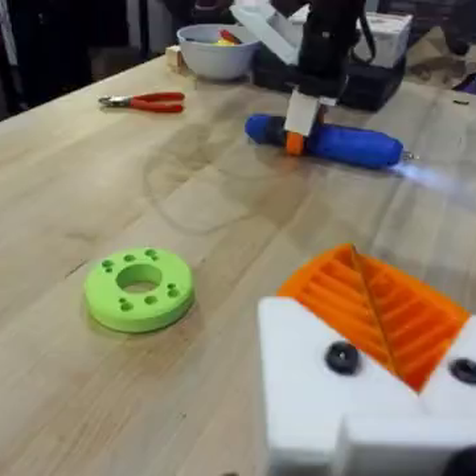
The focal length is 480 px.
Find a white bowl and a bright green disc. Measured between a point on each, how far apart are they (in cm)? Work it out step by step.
White bowl: pixel (220, 64), depth ≈ 82.3 cm
Bright green disc: pixel (131, 311), depth ≈ 37.1 cm
Gap in the image plane ≈ 36.2 cm
Depth gap = 82.3 - 37.1 = 45.2 cm
Distance = √(gap in the image plane² + depth gap²) = √(36.2² + 45.2²) = 57.9 cm
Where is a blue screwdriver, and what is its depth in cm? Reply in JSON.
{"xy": [361, 147], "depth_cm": 60.8}
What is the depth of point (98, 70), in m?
2.341
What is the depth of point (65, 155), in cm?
61.5
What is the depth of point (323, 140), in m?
0.618
